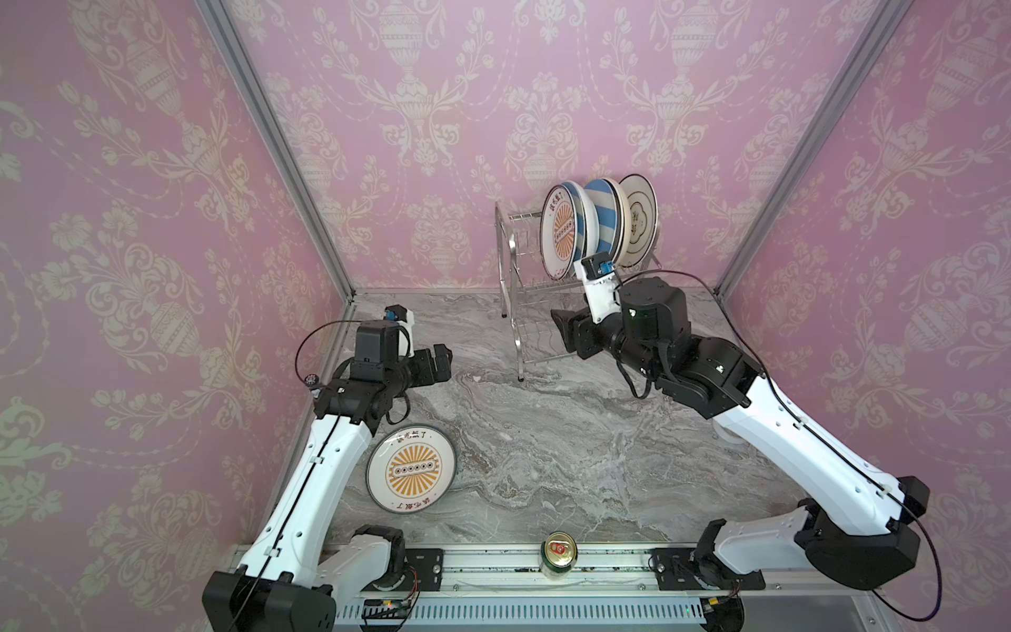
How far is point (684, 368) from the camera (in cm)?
43.8
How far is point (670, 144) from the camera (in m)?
0.911
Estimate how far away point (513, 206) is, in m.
1.040
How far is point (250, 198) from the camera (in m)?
0.829
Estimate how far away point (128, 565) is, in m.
0.570
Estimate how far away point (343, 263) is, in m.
1.195
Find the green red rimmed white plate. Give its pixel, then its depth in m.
(628, 223), 0.772 m
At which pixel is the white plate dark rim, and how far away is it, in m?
(644, 206), 0.838 m
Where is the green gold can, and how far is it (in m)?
(559, 554), 0.677 m
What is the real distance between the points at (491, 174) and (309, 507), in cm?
81.2
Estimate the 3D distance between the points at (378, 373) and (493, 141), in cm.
62.7
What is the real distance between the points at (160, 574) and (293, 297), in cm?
59.7
